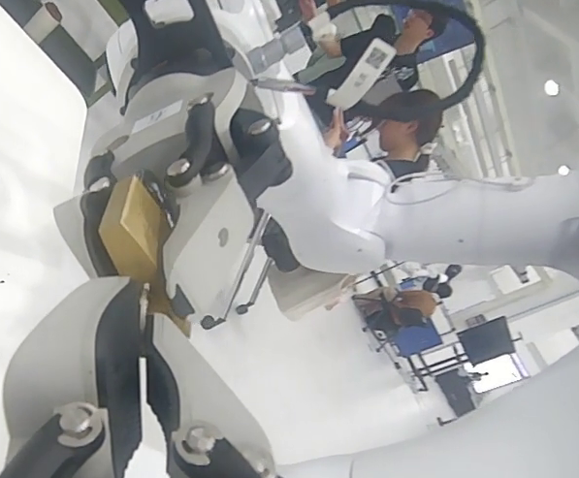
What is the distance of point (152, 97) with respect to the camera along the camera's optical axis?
205 mm

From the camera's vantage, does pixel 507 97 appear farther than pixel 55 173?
Yes

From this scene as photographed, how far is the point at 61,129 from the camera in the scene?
51.7 cm

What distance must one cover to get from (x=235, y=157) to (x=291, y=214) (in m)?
0.342

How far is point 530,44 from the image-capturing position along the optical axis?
18.310 ft

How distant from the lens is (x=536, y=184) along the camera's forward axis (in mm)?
551

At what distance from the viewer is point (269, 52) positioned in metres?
0.257

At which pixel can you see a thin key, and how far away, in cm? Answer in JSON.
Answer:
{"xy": [144, 300], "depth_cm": 12.4}

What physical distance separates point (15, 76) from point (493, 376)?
5456 mm

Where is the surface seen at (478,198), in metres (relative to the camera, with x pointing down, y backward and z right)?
(-0.038, -0.550, 0.188)

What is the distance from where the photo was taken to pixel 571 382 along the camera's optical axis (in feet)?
1.273

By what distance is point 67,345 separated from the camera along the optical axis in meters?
0.094

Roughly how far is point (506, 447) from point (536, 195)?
0.267 m

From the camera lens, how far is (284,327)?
322.7 cm

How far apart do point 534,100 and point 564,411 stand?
5.977 metres

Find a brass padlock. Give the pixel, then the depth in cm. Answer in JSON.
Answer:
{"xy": [128, 222], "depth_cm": 12.2}

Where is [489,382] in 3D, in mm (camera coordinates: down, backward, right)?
(1456, -5143, 1997)

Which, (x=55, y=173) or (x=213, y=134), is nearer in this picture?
(x=213, y=134)

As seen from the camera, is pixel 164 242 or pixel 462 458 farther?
pixel 462 458
